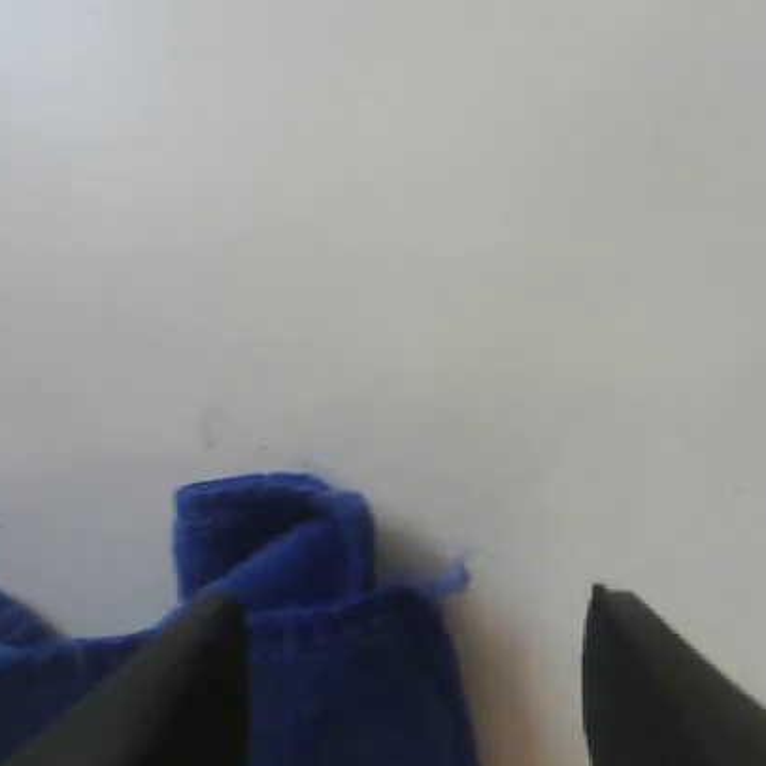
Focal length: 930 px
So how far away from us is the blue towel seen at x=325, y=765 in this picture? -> ~15.3 centimeters
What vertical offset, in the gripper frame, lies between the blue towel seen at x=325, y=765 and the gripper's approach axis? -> Down: 3.6 centimeters
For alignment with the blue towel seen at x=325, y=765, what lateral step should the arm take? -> Left: 1.4 centimeters
